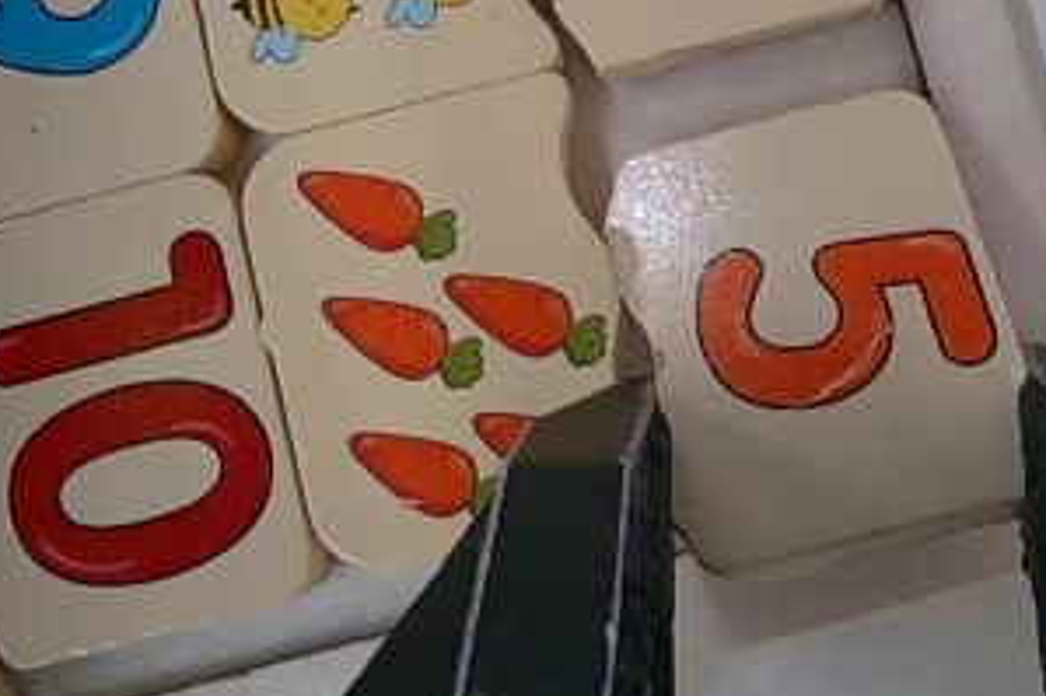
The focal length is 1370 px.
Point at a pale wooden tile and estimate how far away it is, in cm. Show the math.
Location: (799, 260)
Endpoints: (770, 118), (872, 533)
Span in the image = √((872 - 770)² + (533 - 118)²) = 427 px
True span ≈ 3.2 cm
Distance from the camera = focal length · true span / span in the image = 1370 · 3.2 / 427 = 10.3 cm
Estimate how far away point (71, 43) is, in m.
0.112
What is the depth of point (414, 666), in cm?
6.9
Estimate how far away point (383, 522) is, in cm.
10.8
